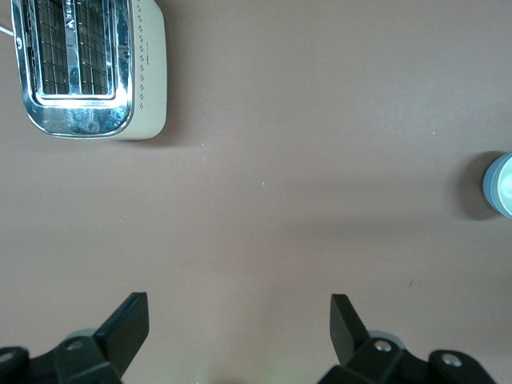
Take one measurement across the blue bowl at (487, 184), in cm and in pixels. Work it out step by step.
Physical span ≈ 9.6 cm
Edge pixels: (497, 158), (497, 211)
Apparent span = 211 − 158 = 53 px
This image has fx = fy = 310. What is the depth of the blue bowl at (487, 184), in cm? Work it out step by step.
Depth = focal length × physical span / apparent span = 310 × 9.6 / 53 = 56.2 cm
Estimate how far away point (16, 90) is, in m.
0.58
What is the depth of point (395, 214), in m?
0.62
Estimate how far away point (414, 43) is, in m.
0.57
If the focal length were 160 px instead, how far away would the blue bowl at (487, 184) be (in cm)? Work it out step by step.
Depth = focal length × physical span / apparent span = 160 × 9.6 / 53 = 29.0 cm
